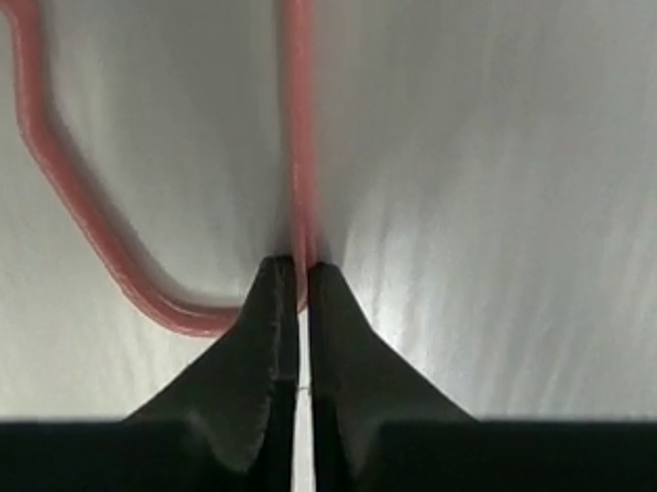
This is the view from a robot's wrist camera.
Question: Estimate depth: the spot at (622,331). Measure in inches. No need to be exact.
Answer: about 6 inches

Question: How far off is the spot at (68,321) from whoever took this picture in inches? No need to be exact.
Answer: about 6 inches

Question: Where along the depth axis is the spot at (88,76), counting from the camera in inches? No need to be exact.
Answer: about 5 inches

Question: Tell me how far into the scene the spot at (423,38) sits, measured from the camera. Measure in inches. No need to be exact.
Answer: about 5 inches

